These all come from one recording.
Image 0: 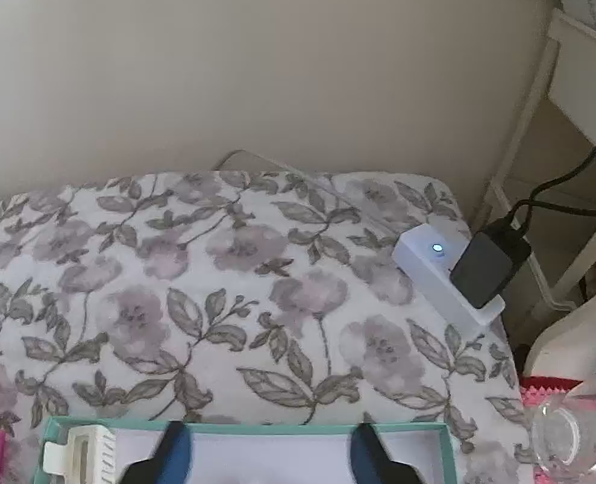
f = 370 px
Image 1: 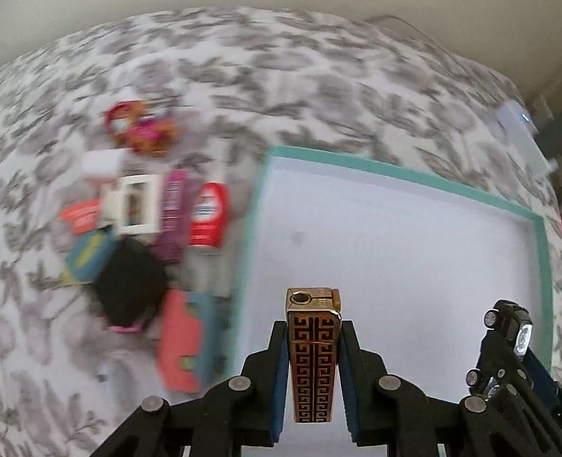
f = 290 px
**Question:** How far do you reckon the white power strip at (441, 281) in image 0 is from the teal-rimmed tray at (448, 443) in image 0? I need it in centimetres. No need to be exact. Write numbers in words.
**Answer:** fourteen centimetres

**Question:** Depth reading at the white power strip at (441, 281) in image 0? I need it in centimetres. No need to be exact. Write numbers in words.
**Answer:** thirty-one centimetres

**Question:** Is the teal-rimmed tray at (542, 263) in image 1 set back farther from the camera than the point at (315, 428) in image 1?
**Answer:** yes

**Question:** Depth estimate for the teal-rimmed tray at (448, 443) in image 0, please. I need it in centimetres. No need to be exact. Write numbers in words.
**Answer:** twenty-one centimetres

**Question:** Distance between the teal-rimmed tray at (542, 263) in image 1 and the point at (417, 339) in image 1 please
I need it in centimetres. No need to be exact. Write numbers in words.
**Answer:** seventeen centimetres

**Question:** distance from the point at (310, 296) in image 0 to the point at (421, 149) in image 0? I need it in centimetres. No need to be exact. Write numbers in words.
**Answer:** twenty-eight centimetres

